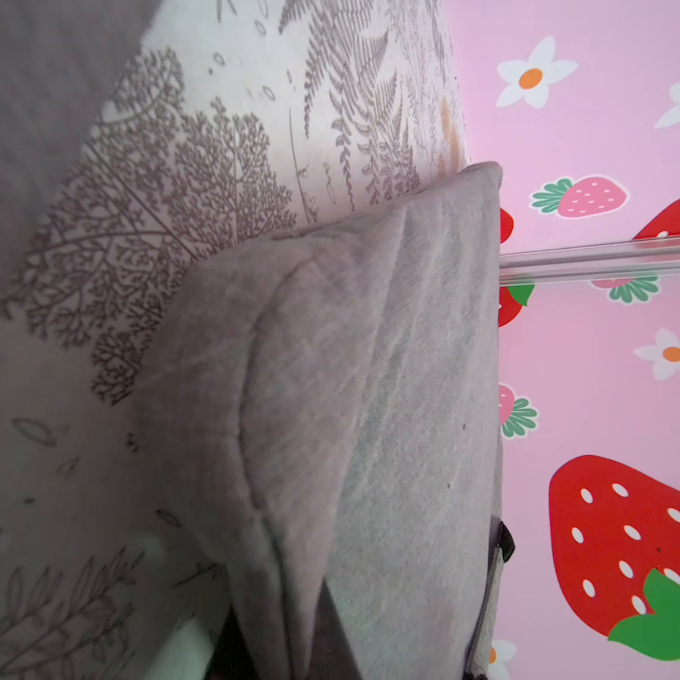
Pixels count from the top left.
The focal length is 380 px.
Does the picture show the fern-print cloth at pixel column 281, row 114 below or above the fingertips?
The fern-print cloth at pixel column 281, row 114 appears above the fingertips in the picture.

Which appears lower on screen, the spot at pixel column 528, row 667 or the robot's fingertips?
The spot at pixel column 528, row 667 is lower in the 2D image.

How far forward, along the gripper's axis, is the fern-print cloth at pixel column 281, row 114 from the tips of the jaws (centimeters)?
About 7.0 centimeters along the axis.

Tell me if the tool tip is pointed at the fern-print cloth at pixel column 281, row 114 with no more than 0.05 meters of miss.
no

